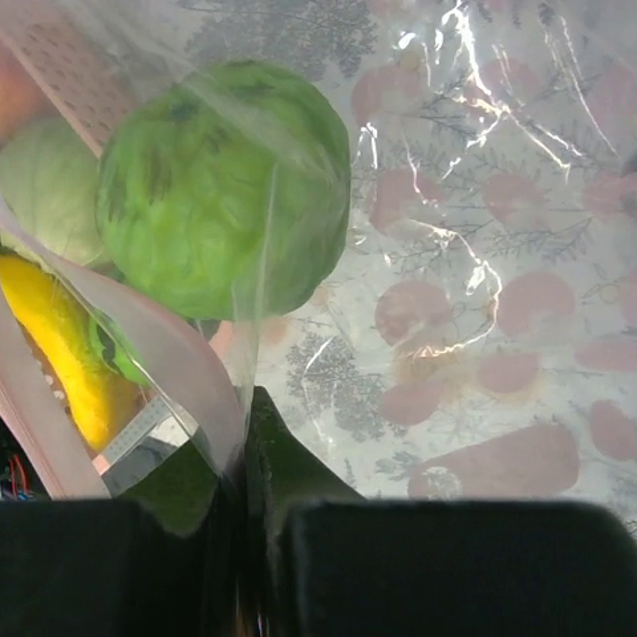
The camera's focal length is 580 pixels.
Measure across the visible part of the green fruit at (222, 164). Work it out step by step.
Real size ~ 7.0 cm
Opposite edges: (222, 64), (222, 319)
Size in the image = 319 - 64 = 255 px
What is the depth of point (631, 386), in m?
0.28
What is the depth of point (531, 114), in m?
0.27
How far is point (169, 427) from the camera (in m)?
0.44
